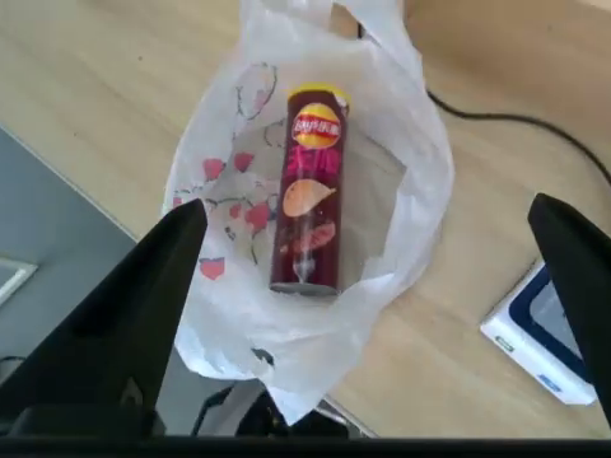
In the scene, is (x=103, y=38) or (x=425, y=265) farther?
(x=103, y=38)

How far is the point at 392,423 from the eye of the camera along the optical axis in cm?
36.9

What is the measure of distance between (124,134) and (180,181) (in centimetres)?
17.3

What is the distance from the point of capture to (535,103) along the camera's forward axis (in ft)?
1.361

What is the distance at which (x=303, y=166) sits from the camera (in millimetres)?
381

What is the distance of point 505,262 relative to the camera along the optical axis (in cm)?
38.1

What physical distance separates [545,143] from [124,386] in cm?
44.3

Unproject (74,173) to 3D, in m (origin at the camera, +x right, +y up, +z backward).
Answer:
(-0.261, 0.063, -0.496)

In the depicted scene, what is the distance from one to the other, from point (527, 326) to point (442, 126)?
168 mm

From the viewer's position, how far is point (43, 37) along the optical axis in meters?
0.555

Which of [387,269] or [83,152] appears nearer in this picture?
[387,269]

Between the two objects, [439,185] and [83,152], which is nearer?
[439,185]

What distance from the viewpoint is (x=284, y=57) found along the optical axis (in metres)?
0.384

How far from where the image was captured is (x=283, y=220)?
0.375 metres

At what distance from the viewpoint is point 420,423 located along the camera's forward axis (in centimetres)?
36.5

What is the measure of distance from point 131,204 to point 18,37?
29.7 centimetres

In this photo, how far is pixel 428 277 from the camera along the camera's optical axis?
0.392m

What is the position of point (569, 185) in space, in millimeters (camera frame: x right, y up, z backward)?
(260, 43, -388)

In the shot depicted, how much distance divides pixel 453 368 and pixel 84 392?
36.0cm

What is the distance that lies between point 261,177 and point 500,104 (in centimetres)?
26.1

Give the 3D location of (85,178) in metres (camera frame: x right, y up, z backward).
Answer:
(-0.246, 0.057, -0.492)
